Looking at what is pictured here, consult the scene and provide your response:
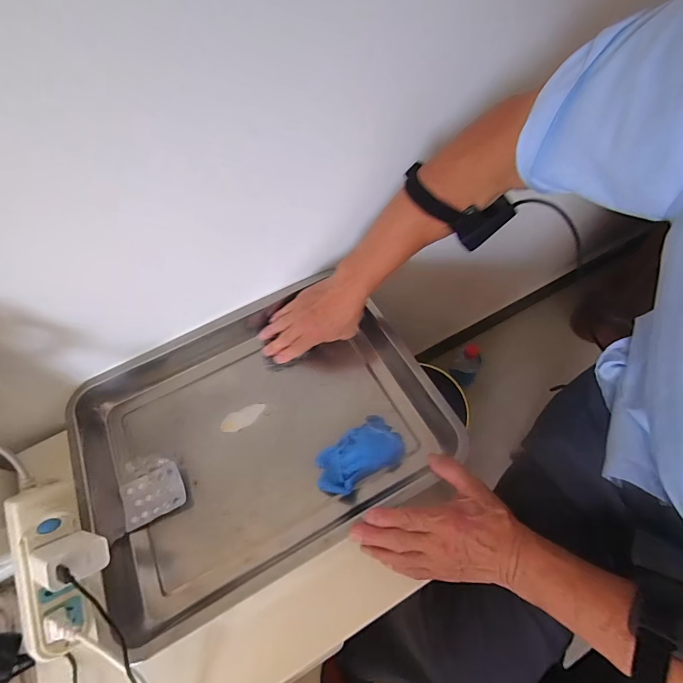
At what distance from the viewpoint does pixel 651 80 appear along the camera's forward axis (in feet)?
0.735

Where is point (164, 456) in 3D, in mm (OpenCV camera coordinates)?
(-240, 156, 517)

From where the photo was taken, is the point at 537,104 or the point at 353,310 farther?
the point at 353,310

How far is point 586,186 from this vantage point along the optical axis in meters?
0.276

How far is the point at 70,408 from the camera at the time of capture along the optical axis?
1.701 ft

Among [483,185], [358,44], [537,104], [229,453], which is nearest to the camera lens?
[537,104]

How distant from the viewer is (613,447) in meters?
0.378

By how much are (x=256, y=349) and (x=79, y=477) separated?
0.277 m

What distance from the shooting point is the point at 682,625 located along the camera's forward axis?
288 mm

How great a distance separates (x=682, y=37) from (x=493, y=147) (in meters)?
0.150

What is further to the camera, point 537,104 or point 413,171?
point 413,171

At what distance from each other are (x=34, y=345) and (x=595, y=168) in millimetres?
595

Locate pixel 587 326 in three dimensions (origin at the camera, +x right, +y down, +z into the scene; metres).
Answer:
(0.665, -0.041, 1.030)

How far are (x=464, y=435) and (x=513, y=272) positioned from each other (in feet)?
2.314

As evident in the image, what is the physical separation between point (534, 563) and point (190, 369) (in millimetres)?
505

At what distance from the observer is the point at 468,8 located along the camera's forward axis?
410 millimetres

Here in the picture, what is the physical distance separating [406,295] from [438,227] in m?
0.468

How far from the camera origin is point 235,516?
1.586 feet

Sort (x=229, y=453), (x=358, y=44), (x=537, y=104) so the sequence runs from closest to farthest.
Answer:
(x=537, y=104), (x=358, y=44), (x=229, y=453)

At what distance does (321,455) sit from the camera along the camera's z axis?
493 millimetres

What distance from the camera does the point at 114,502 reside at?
491mm

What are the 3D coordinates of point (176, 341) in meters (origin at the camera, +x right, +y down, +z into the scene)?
(-0.246, 0.000, 0.566)

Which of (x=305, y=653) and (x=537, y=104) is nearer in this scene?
(x=537, y=104)
